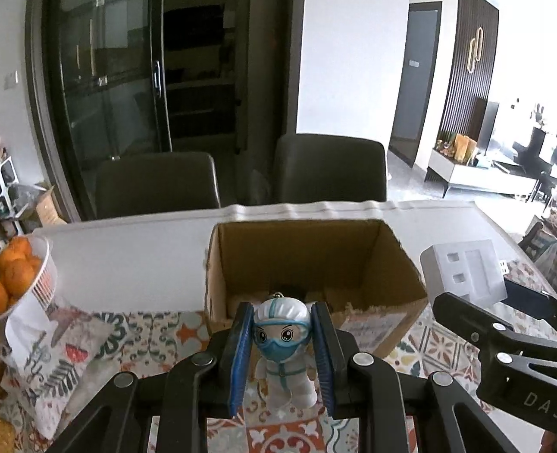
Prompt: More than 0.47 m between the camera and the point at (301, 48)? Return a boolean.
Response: True

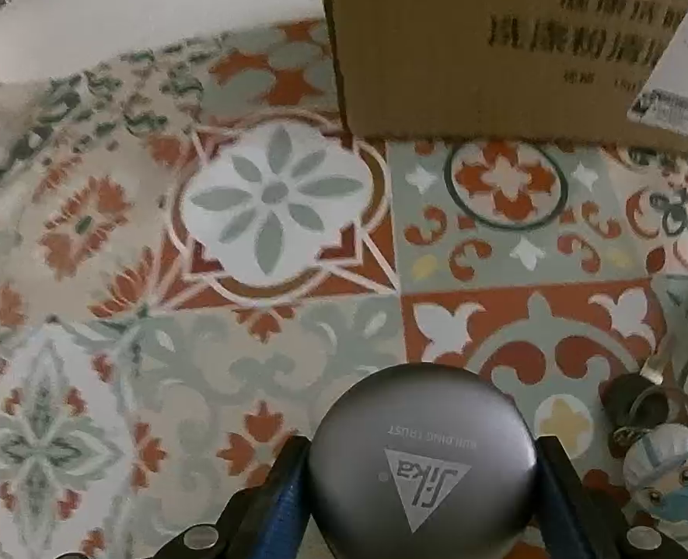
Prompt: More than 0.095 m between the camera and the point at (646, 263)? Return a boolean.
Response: True

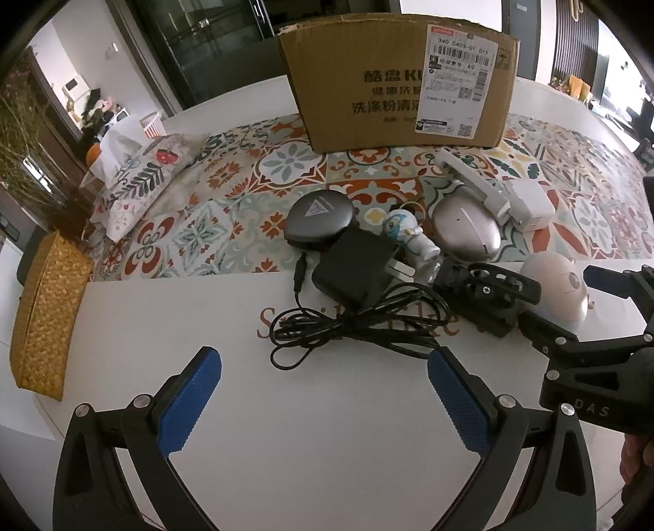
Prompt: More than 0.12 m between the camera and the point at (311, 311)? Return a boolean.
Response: True

